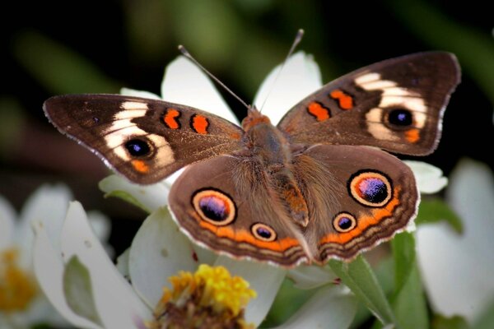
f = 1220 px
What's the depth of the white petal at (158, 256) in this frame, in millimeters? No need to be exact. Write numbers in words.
One hundred fifty-five millimetres.
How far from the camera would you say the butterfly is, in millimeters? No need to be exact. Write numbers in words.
One hundred sixty-two millimetres.
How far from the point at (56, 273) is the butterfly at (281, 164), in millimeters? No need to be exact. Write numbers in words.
Thirty-eight millimetres.
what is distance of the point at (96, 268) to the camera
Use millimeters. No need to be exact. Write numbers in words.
One hundred forty-seven millimetres.
